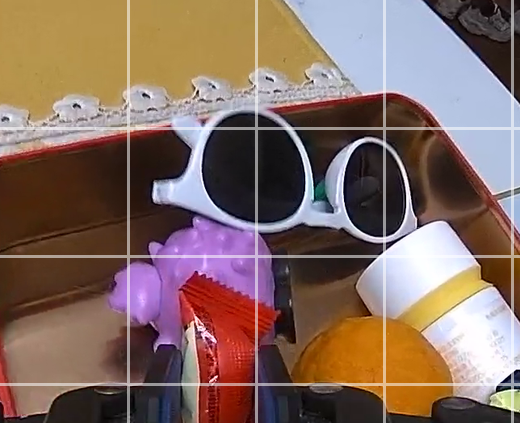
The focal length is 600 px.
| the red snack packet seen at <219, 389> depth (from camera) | 13.4 cm |
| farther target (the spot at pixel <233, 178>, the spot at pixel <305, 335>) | The spot at pixel <305, 335> |
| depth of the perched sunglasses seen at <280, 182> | 21.3 cm |
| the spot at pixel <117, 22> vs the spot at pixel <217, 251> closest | The spot at pixel <217, 251> |
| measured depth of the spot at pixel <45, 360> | 20.5 cm |
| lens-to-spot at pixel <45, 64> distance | 29.1 cm |
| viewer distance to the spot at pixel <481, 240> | 23.1 cm |
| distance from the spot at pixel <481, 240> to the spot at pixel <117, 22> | 22.6 cm |
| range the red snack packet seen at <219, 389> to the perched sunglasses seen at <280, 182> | 9.5 cm |
